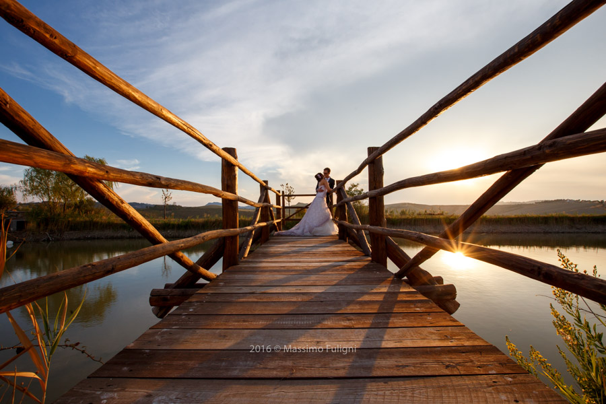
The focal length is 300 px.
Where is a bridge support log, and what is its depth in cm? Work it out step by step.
Location: (230, 208)
Opposite edges: (229, 147), (230, 266)
Size in pixels = √((230 - 229)² + (266 - 147)²) = 119 px
Real size ≈ 142.8 cm
Depth = focal length · real size / size in pixels = 300 · 142.8 / 119 = 360.0 cm
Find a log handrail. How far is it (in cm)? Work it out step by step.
Location: (252, 233)
Opposite edges: (242, 258), (265, 189)
Size in pixels = √((265 - 242)² + (258 - 189)²) = 73 px
Real size ≈ 106.2 cm
Depth = focal length · real size / size in pixels = 300 · 106.2 / 73 = 436.4 cm
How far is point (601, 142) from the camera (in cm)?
167.4
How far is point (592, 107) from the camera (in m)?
1.83
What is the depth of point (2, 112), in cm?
183.8
